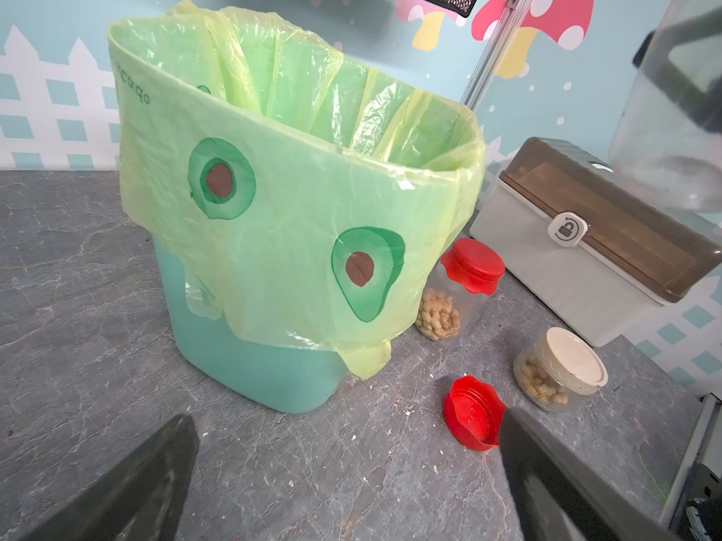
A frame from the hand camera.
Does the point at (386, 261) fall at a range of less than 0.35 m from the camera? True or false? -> True
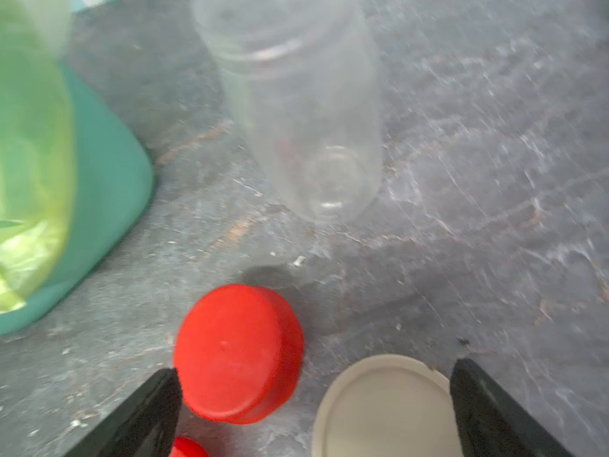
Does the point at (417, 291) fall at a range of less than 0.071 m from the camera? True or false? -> False
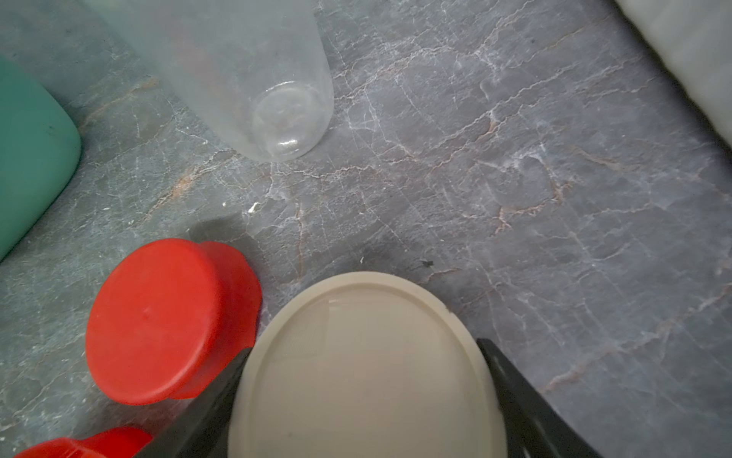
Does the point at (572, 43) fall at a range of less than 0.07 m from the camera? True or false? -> False
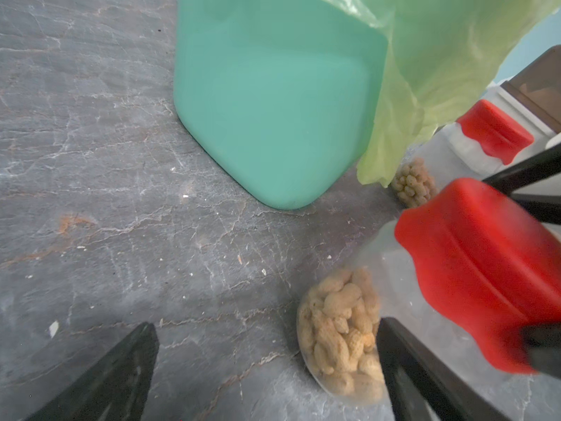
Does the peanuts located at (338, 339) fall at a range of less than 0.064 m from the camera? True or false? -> False
